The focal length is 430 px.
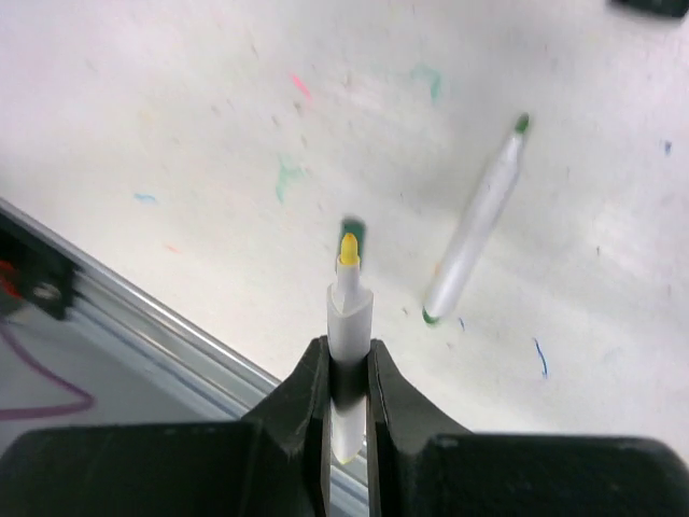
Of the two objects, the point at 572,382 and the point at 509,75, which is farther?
the point at 572,382

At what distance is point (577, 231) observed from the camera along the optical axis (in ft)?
0.612

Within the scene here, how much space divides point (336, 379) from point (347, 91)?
13.4 centimetres

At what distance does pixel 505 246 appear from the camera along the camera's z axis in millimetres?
201

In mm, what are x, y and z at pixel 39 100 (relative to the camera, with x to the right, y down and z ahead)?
(-206, -108, 274)

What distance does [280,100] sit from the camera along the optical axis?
212 mm

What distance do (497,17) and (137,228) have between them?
0.834 ft

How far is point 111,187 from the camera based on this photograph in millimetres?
285

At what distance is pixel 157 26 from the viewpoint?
0.717ft

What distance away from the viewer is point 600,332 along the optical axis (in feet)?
0.666

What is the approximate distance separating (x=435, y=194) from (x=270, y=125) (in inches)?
3.64

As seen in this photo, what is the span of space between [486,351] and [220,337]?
0.618ft

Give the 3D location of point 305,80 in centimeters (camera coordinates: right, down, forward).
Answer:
(-2.3, -8.9, 20.2)

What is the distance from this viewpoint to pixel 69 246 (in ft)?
1.078

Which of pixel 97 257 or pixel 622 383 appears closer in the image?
pixel 622 383

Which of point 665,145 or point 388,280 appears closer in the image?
point 665,145

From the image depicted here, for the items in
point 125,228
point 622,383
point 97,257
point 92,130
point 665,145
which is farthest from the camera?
point 97,257

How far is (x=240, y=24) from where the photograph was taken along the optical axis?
0.202 meters

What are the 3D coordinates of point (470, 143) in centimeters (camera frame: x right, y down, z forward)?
(5.2, -5.4, 18.7)

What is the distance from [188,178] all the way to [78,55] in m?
0.095

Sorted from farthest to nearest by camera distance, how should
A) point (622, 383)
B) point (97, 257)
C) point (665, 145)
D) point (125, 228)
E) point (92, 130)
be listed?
point (97, 257) → point (125, 228) → point (92, 130) → point (622, 383) → point (665, 145)

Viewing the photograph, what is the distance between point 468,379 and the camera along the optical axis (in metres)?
0.245
